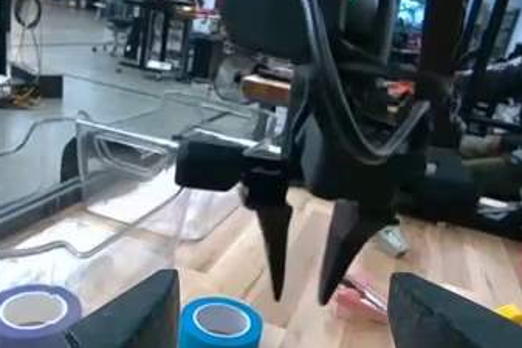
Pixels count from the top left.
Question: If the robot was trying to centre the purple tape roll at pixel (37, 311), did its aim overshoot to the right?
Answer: Yes.

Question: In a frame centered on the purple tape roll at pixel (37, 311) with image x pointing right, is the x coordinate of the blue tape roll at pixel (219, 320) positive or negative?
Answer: Positive.

